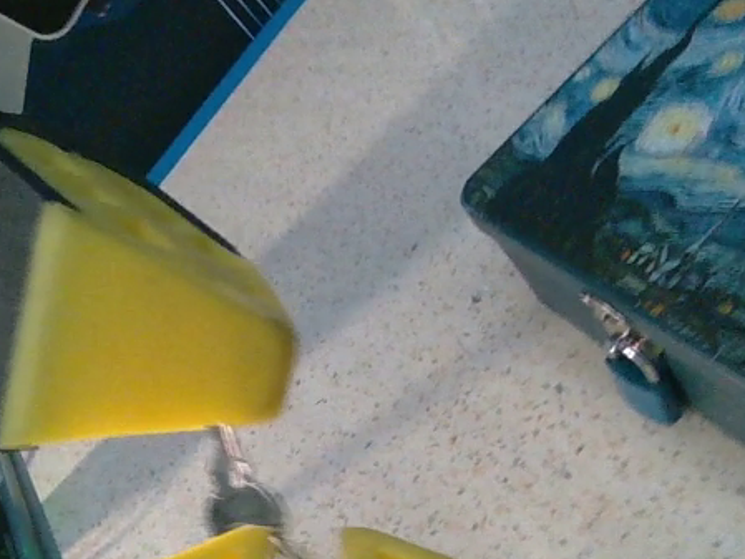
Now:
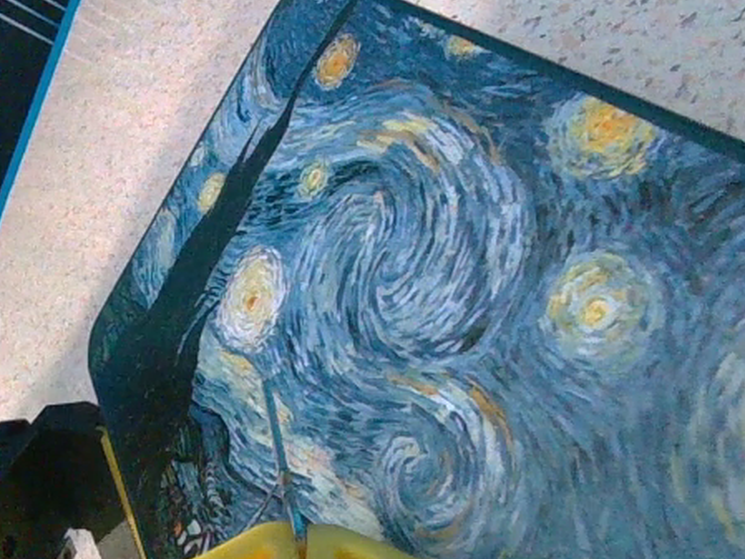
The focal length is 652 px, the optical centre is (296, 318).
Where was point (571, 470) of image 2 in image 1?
out of view
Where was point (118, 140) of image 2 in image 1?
[340, 109]
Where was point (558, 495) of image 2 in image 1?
out of view
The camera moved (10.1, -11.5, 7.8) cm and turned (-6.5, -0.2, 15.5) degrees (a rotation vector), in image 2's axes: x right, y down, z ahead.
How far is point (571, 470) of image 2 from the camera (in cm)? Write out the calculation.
Same point in image 1: out of view, so can't triangulate
Depth by eye ≈ 8.3 cm
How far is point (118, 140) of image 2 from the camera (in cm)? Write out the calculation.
Same point in image 1: (340, 109)
Lens distortion: small
Without the rotation = (340, 109) rotated by (6.5, 0.2, -15.5) degrees = (274, 20)
Parallax in x = 274 - 118 = 156 px
Pixels from centre = 274 - 296 = -22 px
Depth = (focal length · move right - pixels from centre · move ahead) / parallax = (652 · 10.1 - (-22) · 7.8) / 156 = (6585.2 - (-171.6)) / 156 = 6756.8 / 156 = 43.3 cm
